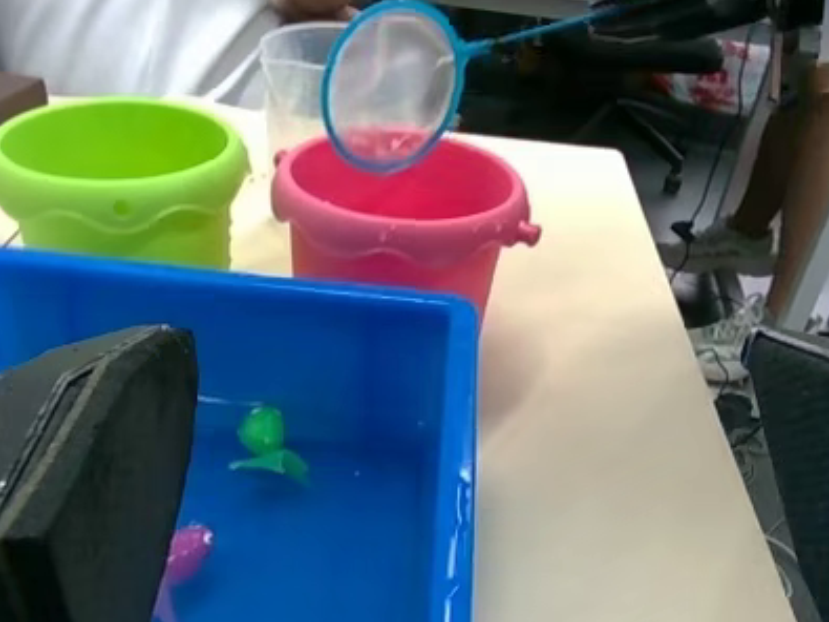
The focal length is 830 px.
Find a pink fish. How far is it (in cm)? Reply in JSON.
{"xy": [194, 541], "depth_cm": 27.2}
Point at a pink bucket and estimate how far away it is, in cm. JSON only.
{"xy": [427, 225], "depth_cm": 32.0}
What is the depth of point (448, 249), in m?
0.32
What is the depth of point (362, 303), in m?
0.29
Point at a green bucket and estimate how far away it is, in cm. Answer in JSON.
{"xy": [166, 185], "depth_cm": 33.4}
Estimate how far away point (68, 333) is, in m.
0.31
